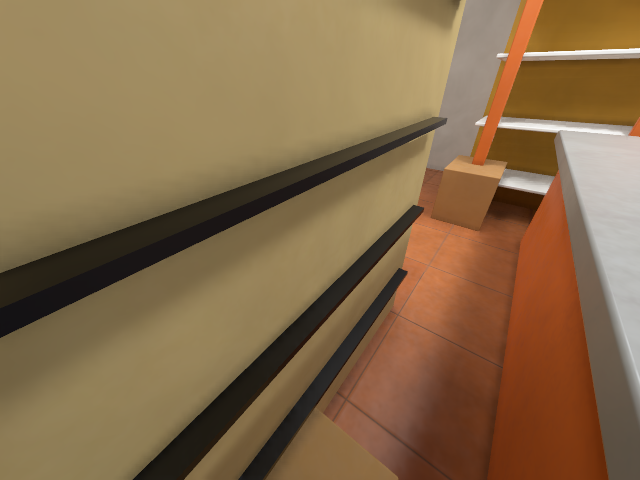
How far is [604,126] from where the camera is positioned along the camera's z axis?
208.6 centimetres

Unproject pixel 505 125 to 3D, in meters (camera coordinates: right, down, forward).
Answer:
(1.601, -0.988, 2.147)

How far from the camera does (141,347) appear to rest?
0.301 meters

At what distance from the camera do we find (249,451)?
630mm

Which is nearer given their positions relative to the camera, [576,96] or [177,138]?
[177,138]

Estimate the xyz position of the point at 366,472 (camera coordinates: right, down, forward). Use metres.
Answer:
(0.127, 0.636, 0.681)

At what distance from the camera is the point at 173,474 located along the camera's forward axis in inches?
14.27

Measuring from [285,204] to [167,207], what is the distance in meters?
0.189

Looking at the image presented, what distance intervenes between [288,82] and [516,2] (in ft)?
13.039

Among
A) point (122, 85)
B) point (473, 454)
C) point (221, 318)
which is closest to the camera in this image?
point (122, 85)

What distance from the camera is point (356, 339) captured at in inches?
38.12

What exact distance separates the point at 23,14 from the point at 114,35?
1.91 inches

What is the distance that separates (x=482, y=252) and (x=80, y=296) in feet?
7.991

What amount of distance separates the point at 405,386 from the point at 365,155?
1144mm

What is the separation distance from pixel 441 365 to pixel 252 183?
53.67 inches

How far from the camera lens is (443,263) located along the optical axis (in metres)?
1.953

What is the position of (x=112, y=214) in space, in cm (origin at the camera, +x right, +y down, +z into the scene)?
(-19.5, -2.4, 23.3)

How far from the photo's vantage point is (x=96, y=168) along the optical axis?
21.3 centimetres

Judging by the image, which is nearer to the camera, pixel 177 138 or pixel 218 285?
pixel 177 138

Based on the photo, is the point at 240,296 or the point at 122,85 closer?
the point at 122,85

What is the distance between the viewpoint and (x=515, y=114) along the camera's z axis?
2.503 metres

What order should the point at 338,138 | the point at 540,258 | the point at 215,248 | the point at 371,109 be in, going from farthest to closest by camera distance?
the point at 540,258 > the point at 371,109 > the point at 338,138 > the point at 215,248

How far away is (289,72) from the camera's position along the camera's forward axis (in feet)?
1.117
